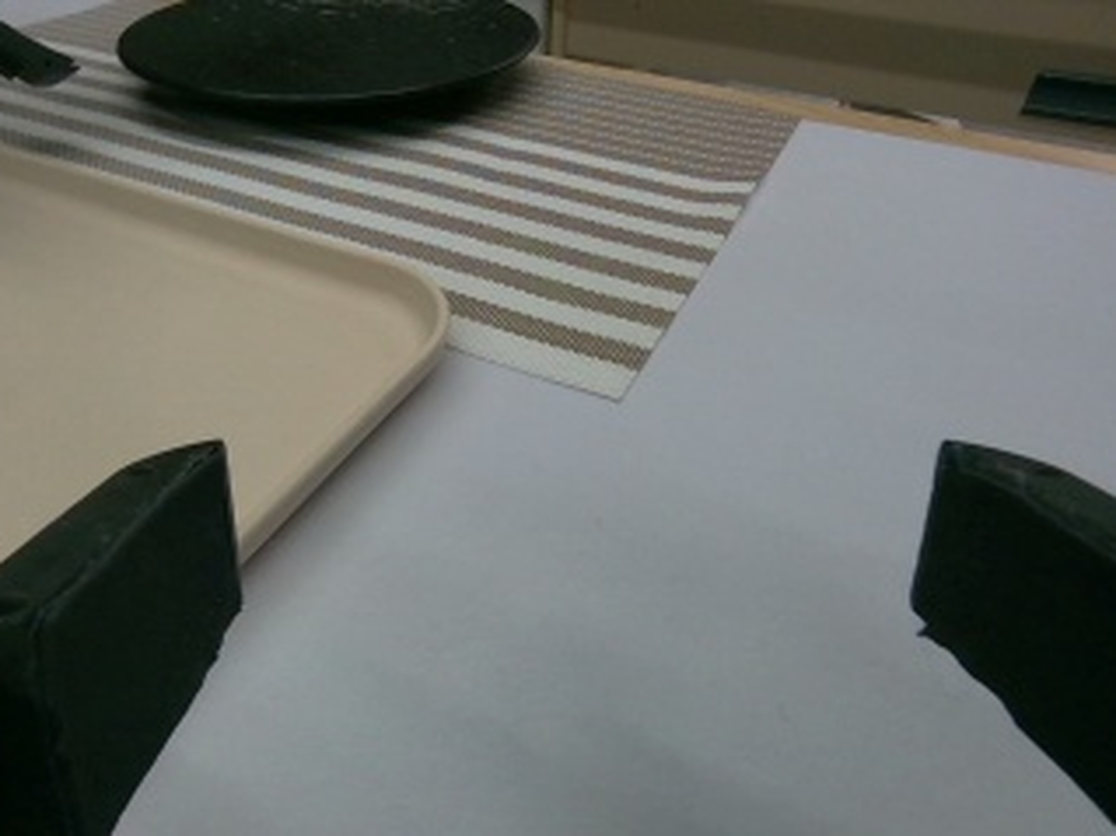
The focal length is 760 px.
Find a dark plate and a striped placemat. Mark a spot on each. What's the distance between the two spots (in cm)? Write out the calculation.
Dark plate: pixel (278, 54), depth ≈ 39.8 cm
Striped placemat: pixel (561, 197), depth ≈ 29.6 cm
Difference across the image ≈ 17.6 cm
Depth difference = 39.8 − 29.6 = 10.2 cm
Total distance = √(difference across the image² + depth difference²) = √(17.6² + 10.2²) = 20.3 cm
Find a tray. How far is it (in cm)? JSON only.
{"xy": [40, 323], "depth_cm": 22.2}
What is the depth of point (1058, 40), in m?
1.102
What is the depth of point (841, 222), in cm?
28.7
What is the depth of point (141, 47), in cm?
36.6
